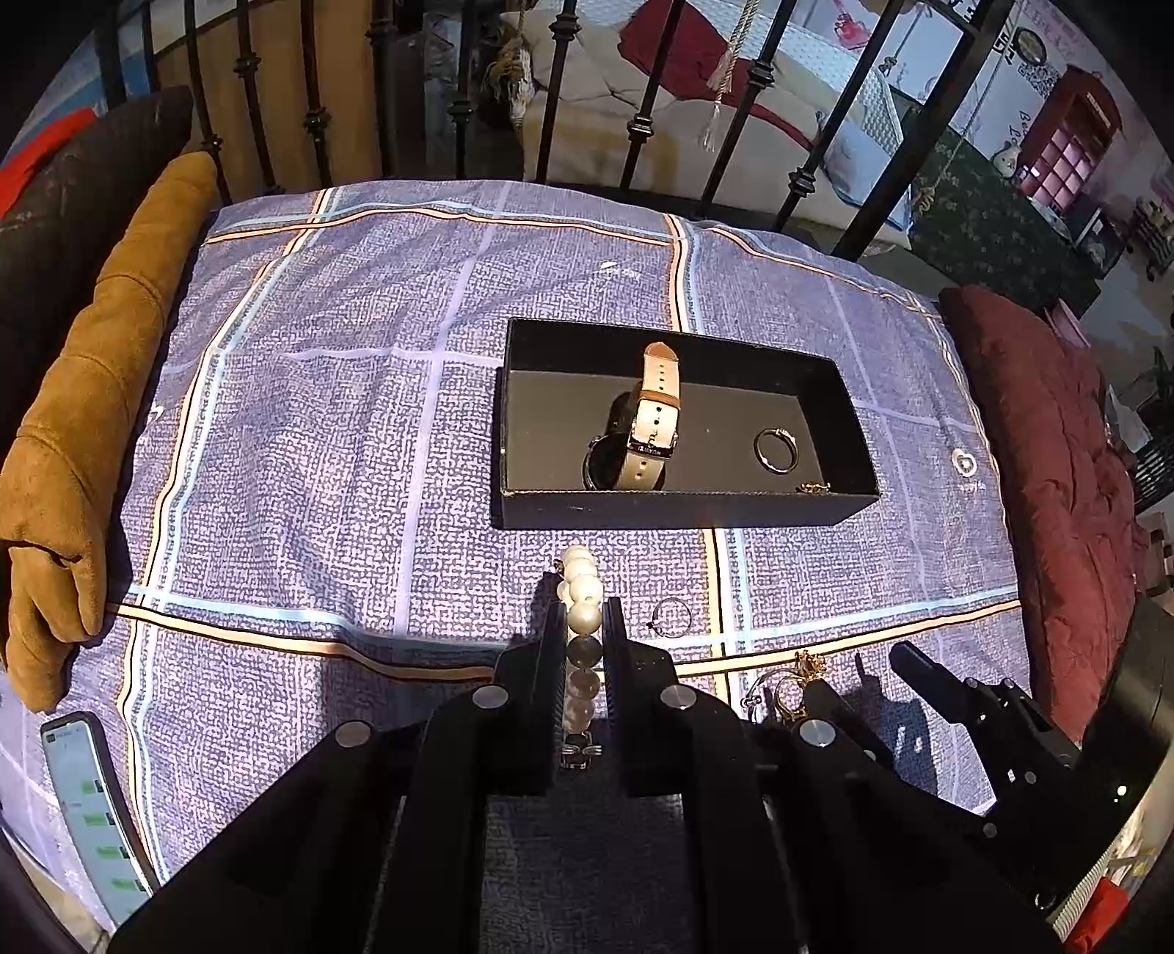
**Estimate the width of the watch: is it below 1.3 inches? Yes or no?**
yes

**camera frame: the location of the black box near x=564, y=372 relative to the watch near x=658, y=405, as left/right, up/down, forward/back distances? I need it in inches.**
left by 2 inches, up by 1 inch, forward by 3 inches

